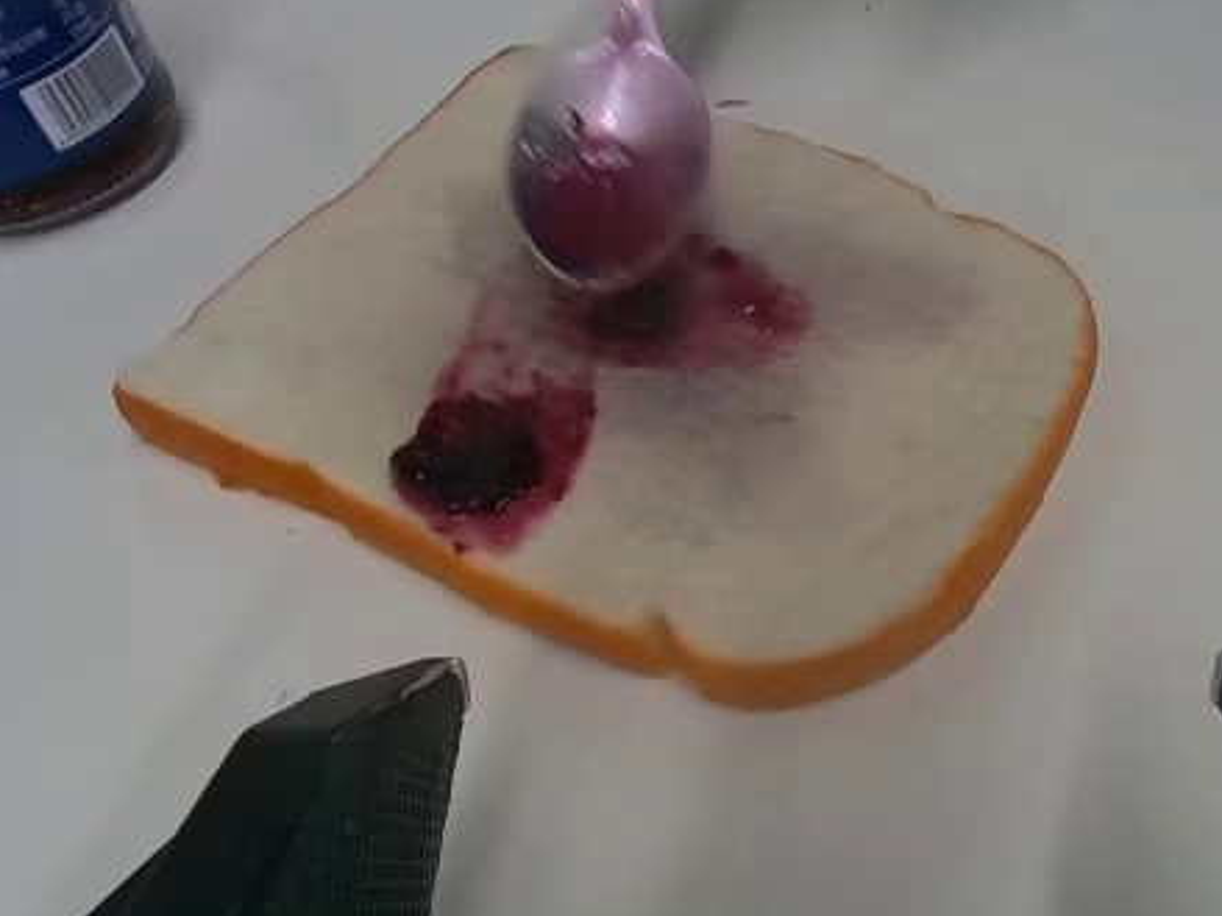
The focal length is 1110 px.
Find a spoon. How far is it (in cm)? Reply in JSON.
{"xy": [608, 157], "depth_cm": 15.3}
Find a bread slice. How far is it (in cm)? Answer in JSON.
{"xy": [775, 527], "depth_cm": 16.4}
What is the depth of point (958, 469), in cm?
16.8
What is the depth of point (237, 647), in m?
0.163
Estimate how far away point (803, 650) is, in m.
0.149
